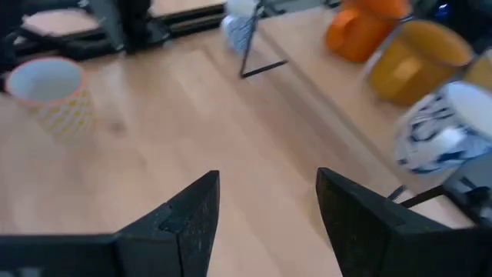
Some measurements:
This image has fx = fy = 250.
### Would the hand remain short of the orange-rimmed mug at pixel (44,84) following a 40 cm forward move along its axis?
Nope.

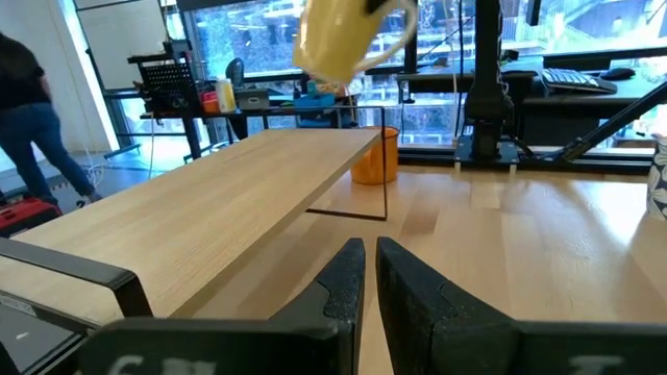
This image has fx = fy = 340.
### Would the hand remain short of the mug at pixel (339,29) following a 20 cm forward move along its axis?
Yep.

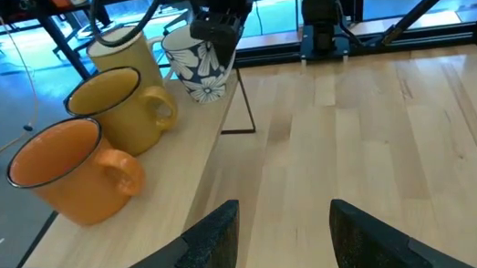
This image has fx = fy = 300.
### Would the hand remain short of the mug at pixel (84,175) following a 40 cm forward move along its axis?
Nope.

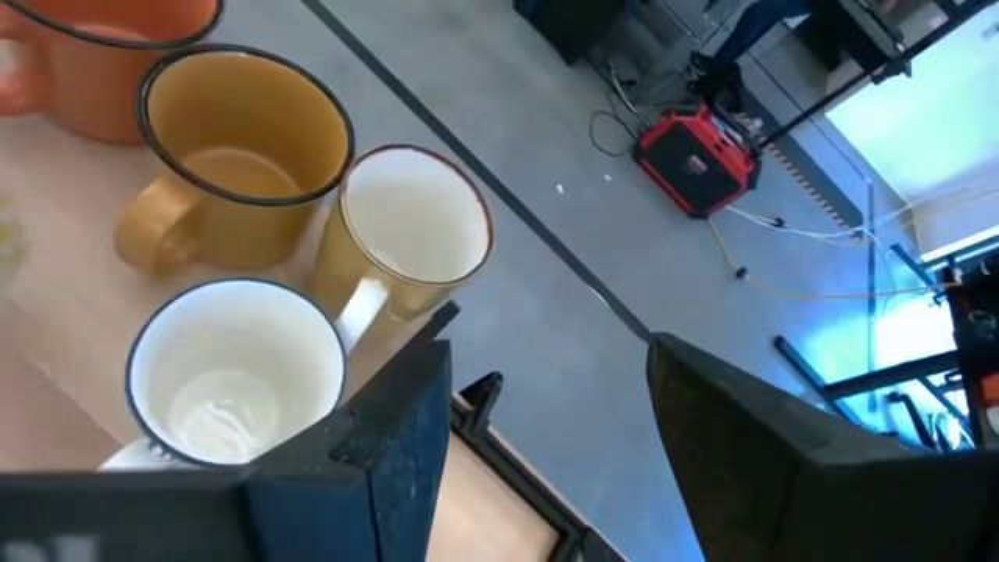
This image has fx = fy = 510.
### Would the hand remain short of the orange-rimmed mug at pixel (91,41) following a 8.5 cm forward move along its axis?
Yep.

